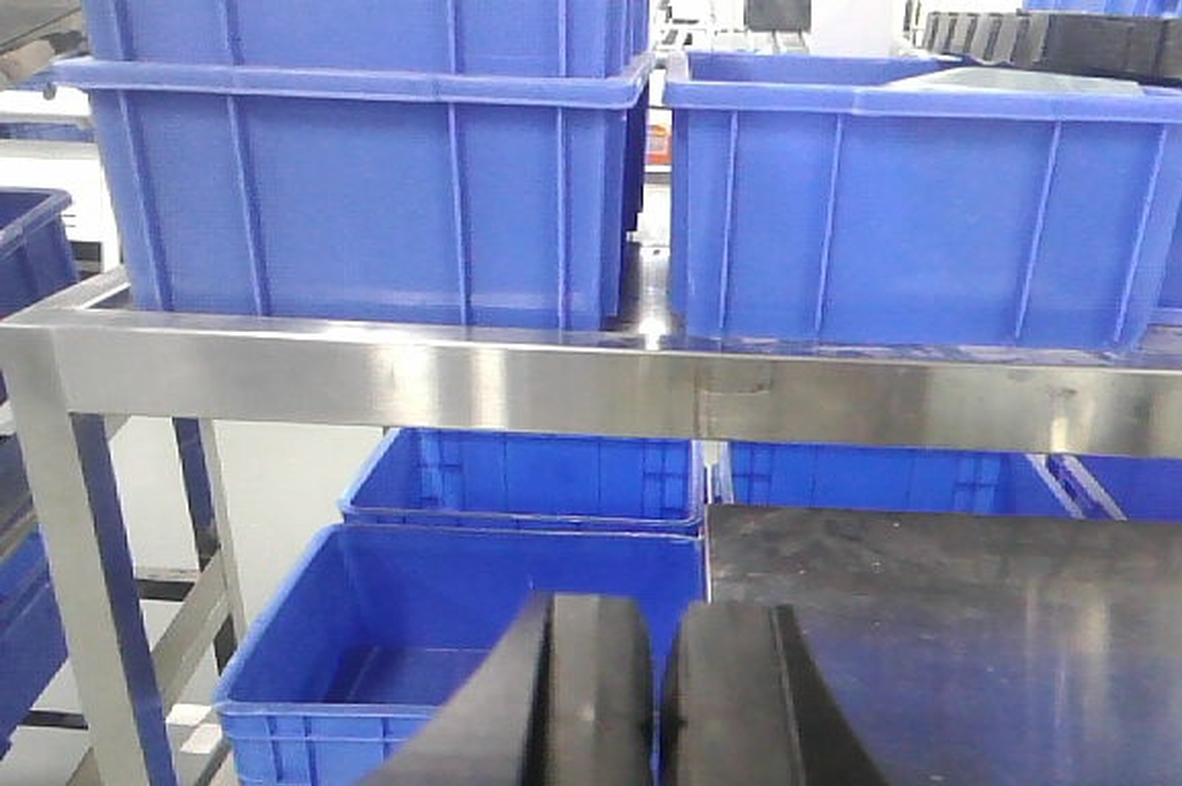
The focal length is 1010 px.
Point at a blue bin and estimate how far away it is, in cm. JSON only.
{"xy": [853, 213], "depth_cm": 65.7}
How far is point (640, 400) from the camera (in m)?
0.643
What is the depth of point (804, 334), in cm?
68.7
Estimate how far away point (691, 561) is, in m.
1.138
